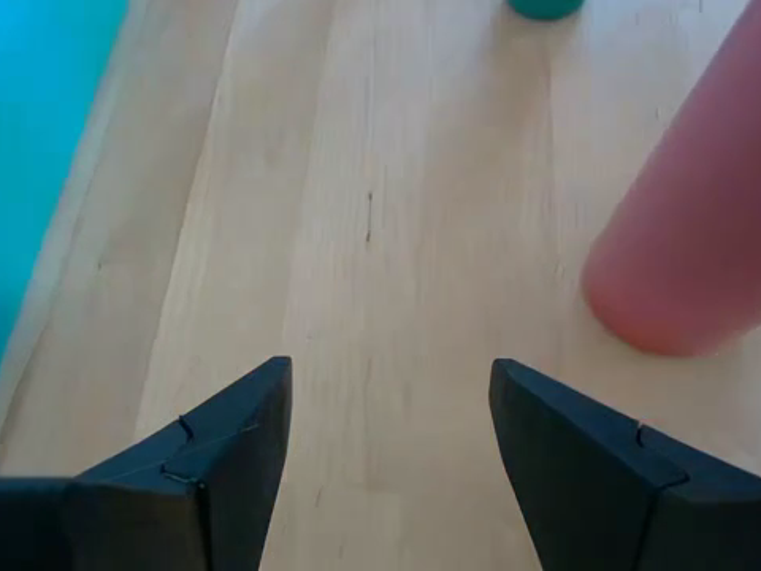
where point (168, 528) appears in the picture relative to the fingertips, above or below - below
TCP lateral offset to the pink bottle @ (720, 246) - right: 6.9 cm
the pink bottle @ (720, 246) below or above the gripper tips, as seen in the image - above
